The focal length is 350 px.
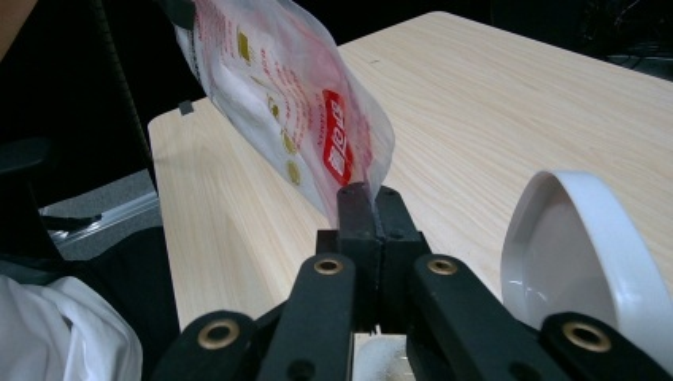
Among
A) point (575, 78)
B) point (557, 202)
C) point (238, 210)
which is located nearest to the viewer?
point (557, 202)

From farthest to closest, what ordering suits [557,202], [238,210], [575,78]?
1. [575,78]
2. [238,210]
3. [557,202]

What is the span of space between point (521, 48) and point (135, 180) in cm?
147.0

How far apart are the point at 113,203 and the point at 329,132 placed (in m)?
1.515

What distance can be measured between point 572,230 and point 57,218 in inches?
63.08

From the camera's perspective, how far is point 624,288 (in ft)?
0.253

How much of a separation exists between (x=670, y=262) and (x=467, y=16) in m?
1.456

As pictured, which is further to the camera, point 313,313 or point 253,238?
point 253,238

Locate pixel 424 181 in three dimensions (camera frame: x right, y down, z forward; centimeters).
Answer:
(9.2, -0.9, 36.1)

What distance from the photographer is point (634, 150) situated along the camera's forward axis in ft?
1.125

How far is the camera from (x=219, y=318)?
0.197 ft

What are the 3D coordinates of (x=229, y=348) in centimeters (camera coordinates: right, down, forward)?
(-1.7, 2.5, 5.4)

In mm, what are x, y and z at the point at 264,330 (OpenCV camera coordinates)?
(-14, 27, 65)

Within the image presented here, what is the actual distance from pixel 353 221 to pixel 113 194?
63.40 inches

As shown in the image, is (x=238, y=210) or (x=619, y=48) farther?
(x=619, y=48)

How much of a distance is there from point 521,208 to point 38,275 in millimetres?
484

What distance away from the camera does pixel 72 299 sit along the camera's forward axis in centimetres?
35.0

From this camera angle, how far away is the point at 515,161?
1.183ft

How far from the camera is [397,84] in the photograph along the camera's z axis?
0.511m

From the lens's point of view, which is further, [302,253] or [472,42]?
[472,42]

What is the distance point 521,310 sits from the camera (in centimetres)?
14.7

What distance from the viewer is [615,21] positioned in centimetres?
151.1

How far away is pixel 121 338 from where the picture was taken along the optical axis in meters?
0.334
